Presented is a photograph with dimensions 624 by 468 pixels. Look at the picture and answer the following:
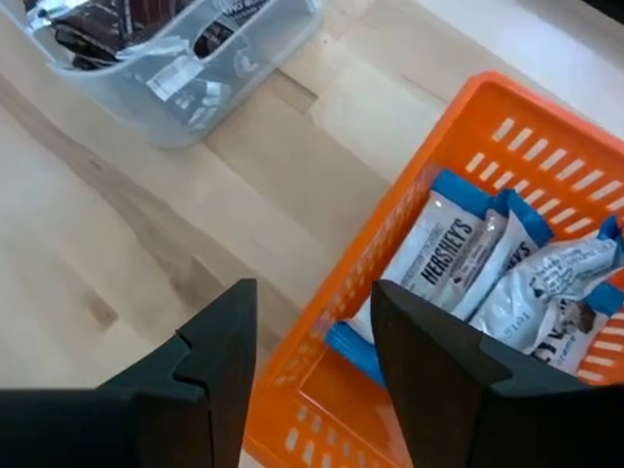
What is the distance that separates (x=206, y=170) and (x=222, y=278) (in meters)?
0.055

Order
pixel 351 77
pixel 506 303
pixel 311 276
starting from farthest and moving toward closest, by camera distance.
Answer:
pixel 351 77, pixel 311 276, pixel 506 303

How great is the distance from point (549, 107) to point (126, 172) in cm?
18.5

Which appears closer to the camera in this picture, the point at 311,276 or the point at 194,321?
the point at 194,321

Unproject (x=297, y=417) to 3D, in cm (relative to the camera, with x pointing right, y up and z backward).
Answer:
(-0.6, -6.8, -15.7)

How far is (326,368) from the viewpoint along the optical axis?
182 millimetres

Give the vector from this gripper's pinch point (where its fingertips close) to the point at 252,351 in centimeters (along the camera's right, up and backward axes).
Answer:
(-1.7, -0.8, 1.7)

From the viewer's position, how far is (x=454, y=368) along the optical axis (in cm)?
7.0

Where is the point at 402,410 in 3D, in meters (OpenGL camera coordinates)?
(0.019, -0.037, -0.090)

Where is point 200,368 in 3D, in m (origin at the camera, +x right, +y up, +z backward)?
(-0.017, -0.020, -0.062)

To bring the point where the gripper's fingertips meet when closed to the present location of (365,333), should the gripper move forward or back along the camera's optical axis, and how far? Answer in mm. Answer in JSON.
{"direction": "forward", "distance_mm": 64}

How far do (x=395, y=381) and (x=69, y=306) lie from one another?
6.63 inches

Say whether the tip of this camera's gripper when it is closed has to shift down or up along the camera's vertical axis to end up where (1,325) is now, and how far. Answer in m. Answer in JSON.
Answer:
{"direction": "down", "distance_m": 0.027}

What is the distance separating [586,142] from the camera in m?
0.150

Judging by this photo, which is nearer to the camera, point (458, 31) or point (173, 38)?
point (173, 38)

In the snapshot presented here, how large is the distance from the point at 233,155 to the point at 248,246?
0.155ft

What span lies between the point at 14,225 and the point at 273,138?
0.454 ft

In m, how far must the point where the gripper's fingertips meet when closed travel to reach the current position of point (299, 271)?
0.087

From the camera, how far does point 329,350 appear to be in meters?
0.184

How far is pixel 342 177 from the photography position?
206 mm

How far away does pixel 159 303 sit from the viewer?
19.4 centimetres

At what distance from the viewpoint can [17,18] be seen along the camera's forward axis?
0.226 m

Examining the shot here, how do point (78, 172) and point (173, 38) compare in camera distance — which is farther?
point (78, 172)

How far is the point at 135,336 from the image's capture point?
19.2cm

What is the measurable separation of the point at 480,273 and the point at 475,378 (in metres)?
0.110

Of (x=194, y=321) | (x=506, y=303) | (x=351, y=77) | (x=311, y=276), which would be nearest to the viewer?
(x=194, y=321)

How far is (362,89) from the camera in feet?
0.706
